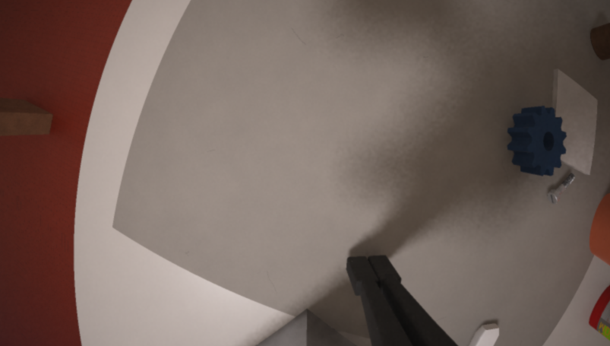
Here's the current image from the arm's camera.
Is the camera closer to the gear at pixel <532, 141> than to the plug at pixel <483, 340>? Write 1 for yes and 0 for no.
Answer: 1
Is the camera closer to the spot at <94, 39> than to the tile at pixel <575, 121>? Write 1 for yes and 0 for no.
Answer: 0
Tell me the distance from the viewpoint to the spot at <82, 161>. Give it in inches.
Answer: Estimated at 5.2 in.
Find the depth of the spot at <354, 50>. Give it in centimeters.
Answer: Estimated at 12.2 cm.
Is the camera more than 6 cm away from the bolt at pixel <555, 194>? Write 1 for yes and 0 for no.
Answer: 1
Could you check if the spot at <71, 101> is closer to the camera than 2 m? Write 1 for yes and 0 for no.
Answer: 1
